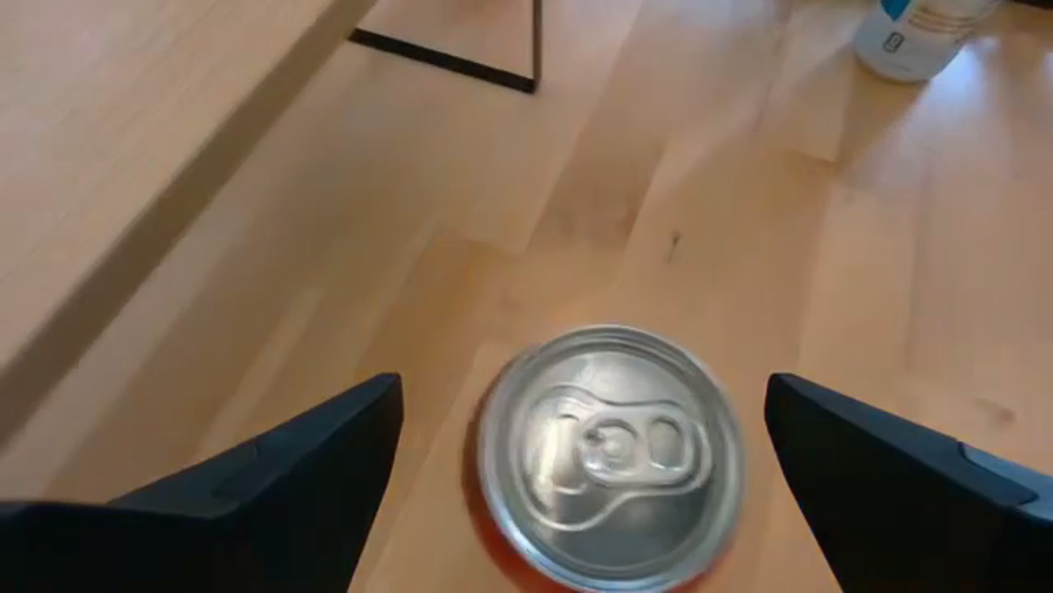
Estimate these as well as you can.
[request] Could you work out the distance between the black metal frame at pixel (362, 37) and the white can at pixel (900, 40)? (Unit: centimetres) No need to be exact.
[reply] The distance is about 33 centimetres.
